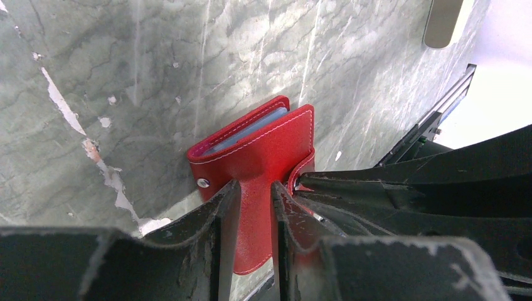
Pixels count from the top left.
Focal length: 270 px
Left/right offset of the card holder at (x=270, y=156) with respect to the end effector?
right 0.9 centimeters
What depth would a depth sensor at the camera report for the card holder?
15.6 centimeters
